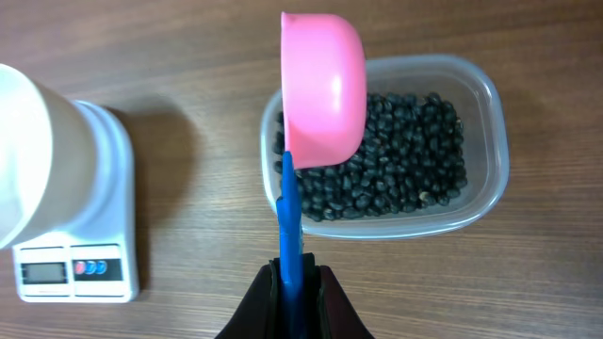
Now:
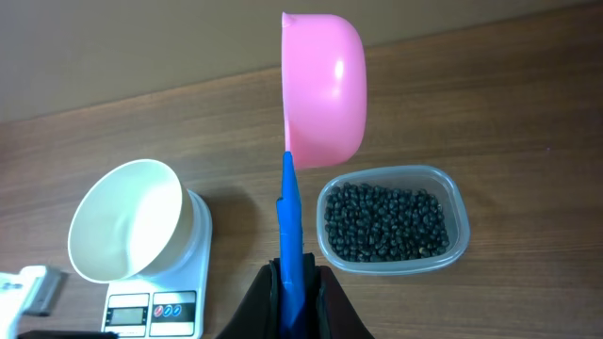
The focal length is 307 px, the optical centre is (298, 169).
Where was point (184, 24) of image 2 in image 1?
out of view
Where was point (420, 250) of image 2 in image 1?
[422, 195]
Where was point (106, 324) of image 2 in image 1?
[24, 282]
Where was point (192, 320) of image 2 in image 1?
[121, 279]
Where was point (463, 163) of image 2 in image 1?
[502, 44]
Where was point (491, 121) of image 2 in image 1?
out of view
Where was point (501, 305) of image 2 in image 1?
[527, 261]
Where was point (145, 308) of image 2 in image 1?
[63, 264]
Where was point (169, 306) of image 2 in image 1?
[91, 262]
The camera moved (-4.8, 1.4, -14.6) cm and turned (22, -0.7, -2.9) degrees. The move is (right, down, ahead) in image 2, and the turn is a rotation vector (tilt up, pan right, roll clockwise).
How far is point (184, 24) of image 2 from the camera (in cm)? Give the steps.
Match in image 1: out of view, so can't triangulate
Depth ≈ 52.2 cm
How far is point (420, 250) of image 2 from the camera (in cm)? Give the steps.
Match in image 1: (422, 195)
Lens distortion: small
Corrected for the turn = (422, 195) rotated by (-22, 0.7, 2.9) degrees = (437, 332)
Parallax in y = 332 - 250 = 82 px
Pixels from centre = 332 - 169 = 163 px
Depth = (focal length · move down - pixels from centre · move ahead) / parallax = (307 · 1.4 - 163 · (-14.6)) / 82 = (429.8 - (-2379.8)) / 82 = 2809.6 / 82 = 34.3 cm
